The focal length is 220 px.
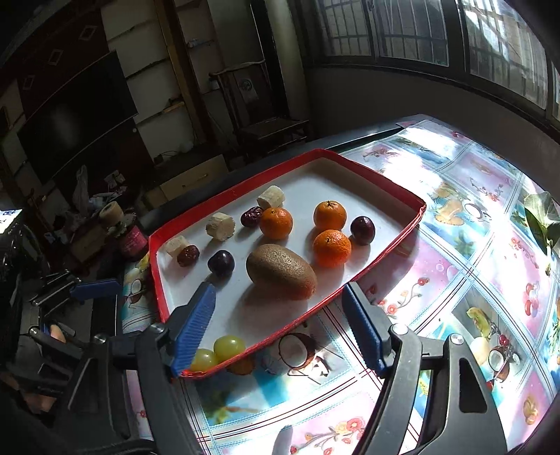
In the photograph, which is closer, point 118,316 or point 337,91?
point 118,316

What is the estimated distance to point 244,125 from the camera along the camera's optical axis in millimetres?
1474

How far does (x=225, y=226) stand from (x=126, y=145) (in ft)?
6.34

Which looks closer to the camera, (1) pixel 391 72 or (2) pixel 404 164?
(2) pixel 404 164

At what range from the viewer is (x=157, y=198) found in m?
1.48

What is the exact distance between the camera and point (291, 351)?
0.506ft

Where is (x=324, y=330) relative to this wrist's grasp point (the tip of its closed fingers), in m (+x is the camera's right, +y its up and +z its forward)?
(0.038, -0.046, 0.033)

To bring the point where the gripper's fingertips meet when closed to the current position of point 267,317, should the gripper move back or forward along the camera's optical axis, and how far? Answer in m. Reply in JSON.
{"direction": "forward", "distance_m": 0.048}

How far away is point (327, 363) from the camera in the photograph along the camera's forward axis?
14.1cm

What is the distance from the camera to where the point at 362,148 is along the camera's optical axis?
366mm

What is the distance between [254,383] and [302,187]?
0.25 metres

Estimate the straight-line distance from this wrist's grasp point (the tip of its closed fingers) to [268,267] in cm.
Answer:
4.0

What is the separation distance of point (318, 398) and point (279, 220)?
0.561 feet

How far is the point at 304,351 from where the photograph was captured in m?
0.15

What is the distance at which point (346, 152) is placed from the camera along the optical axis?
364 millimetres

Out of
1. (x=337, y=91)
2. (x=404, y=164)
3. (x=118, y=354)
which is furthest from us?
(x=337, y=91)

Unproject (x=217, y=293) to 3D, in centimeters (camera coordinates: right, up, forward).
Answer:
(-6.0, -6.3, 20.5)

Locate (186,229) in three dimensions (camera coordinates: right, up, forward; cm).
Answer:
(-12.4, 0.3, 27.7)

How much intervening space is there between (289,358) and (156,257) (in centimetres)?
19.4

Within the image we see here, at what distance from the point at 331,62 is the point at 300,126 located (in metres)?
0.79

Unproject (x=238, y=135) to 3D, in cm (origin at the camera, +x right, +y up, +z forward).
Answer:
(-28.5, 70.7, 146.7)

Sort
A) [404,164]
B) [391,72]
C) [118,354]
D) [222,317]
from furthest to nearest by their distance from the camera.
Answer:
[391,72] > [404,164] > [222,317] > [118,354]

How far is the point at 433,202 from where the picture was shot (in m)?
0.23

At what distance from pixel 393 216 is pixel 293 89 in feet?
5.75

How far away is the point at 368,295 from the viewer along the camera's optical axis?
0.574 feet

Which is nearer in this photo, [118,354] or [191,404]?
[118,354]

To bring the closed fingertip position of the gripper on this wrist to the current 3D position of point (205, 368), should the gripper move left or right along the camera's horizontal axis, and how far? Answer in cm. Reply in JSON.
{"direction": "left", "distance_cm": 5.7}
